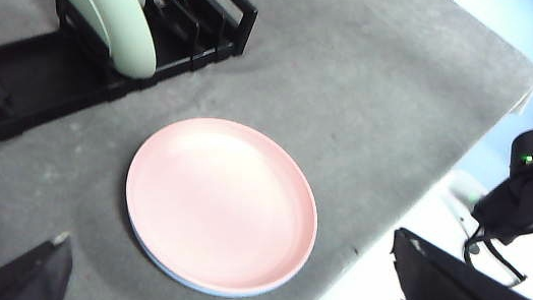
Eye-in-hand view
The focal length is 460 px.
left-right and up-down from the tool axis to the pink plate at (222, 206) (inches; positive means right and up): -0.5, -6.8
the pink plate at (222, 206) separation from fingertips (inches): 14.4
